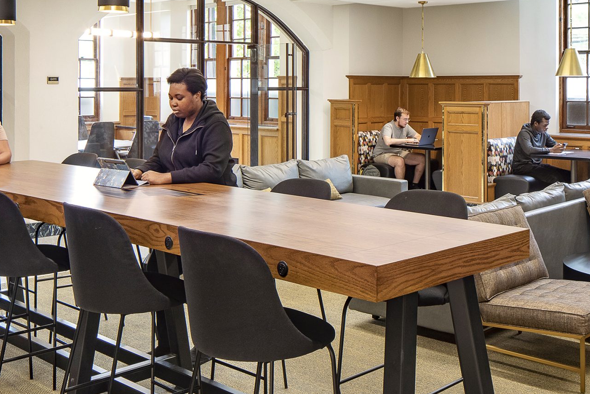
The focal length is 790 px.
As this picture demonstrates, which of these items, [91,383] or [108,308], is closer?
[108,308]

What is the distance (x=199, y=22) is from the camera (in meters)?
9.79

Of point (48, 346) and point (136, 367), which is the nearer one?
point (136, 367)

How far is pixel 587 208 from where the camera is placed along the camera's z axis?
5.45 meters

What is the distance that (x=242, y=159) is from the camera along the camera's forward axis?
10.8 meters

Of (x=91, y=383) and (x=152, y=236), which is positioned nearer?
(x=152, y=236)

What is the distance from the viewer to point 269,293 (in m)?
2.26

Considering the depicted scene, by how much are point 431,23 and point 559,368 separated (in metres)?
8.05

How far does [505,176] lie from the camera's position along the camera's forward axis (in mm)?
9427

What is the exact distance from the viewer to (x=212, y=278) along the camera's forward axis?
2.32 m

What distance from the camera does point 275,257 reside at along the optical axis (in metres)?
2.31

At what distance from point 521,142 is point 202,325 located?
7812mm

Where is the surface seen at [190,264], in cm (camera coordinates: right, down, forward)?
(-31, 20, 238)

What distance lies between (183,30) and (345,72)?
2560mm

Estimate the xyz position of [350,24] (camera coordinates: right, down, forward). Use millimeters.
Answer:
(782, -2416, 10908)

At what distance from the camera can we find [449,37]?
1133 cm

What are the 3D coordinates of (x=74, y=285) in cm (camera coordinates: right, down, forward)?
(-79, 31, 288)

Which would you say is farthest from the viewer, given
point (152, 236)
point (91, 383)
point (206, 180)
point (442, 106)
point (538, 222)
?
point (442, 106)

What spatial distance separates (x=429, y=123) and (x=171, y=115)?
8.10 m

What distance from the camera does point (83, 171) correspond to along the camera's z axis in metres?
4.57

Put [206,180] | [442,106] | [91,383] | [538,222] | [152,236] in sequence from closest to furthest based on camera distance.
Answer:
1. [152,236]
2. [91,383]
3. [206,180]
4. [538,222]
5. [442,106]

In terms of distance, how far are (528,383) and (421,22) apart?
8.38m

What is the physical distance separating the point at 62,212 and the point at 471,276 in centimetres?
167
